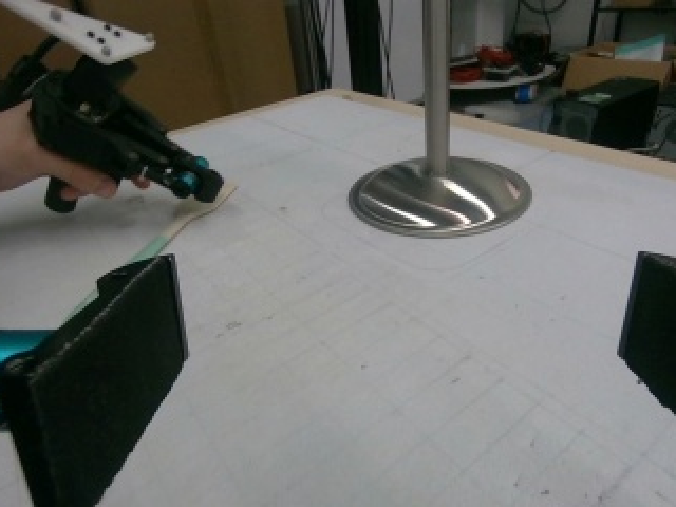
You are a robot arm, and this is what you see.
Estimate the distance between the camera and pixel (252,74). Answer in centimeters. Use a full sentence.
Seen from the camera, pixel (252,74) lies at a depth of 162.3cm.

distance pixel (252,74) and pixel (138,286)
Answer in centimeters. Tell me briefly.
Taking depth into account, pixel (252,74) and pixel (138,286) are 169.2cm apart.

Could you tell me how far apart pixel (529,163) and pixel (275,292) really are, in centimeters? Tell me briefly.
Between pixel (529,163) and pixel (275,292), the distance is 26.5cm.

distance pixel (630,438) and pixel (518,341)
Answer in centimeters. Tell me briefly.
Straight-line distance, pixel (630,438) to pixel (518,341): 6.3cm.

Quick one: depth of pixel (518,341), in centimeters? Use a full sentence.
From the look of it, pixel (518,341) is 22.4cm from the camera.

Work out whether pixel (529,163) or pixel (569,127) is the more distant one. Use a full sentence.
Seen from the camera, of pixel (529,163) and pixel (569,127) the further one is pixel (569,127).

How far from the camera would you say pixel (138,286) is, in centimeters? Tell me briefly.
Pixel (138,286) appears at a camera distance of 7.7cm.

